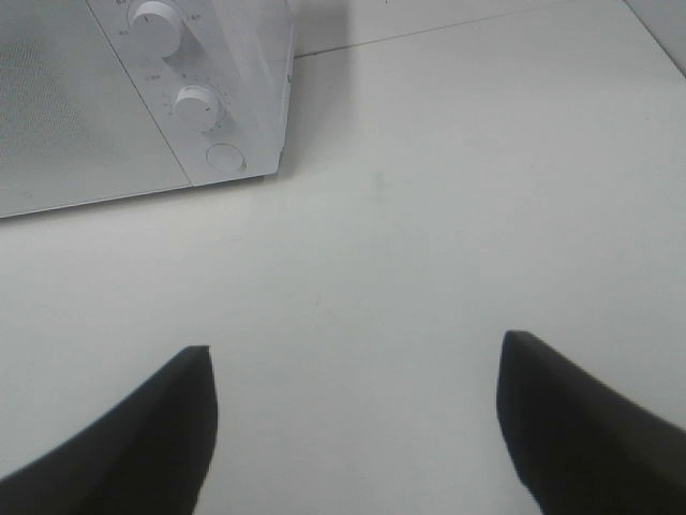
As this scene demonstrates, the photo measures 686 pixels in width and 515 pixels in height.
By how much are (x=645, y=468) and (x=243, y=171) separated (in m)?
0.494

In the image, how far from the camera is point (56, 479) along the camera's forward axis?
6.4 centimetres

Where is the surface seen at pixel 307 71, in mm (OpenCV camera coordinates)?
(-45, -207, 663)

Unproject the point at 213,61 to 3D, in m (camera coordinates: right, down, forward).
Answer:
(-0.107, -0.147, 0.447)

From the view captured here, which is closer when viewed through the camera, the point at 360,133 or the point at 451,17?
the point at 360,133

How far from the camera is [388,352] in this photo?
0.386 meters

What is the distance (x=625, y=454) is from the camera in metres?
0.079

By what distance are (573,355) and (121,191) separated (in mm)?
447

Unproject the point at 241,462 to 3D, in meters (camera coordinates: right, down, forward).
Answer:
(-0.067, 0.147, 0.356)

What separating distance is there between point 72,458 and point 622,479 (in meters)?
0.075

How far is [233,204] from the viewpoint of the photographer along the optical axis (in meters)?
0.530

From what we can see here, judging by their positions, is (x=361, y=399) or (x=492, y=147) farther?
(x=492, y=147)

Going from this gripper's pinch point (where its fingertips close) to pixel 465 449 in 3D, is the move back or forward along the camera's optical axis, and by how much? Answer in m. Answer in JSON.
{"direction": "forward", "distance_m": 0.214}

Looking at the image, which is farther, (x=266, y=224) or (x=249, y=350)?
(x=266, y=224)

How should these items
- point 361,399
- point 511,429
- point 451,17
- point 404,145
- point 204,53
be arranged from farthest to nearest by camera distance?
point 451,17 > point 404,145 > point 204,53 > point 361,399 > point 511,429

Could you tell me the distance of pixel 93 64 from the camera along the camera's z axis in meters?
0.449

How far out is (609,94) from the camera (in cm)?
53.0

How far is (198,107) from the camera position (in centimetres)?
46.2

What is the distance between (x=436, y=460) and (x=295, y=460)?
0.090m

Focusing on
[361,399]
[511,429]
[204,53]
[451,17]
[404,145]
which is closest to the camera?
[511,429]

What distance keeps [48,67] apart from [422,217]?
1.107 feet

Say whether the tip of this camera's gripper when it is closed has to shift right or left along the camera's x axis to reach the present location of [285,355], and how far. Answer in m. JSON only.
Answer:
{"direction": "left", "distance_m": 0.043}

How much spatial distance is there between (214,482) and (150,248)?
0.781ft

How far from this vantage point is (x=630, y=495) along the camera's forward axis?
7.2 cm

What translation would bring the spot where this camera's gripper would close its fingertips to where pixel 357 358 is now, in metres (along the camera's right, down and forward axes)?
(0.010, 0.055, 0.267)

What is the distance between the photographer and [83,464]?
68 millimetres

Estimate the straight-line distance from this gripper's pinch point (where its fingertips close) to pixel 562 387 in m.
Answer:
0.046
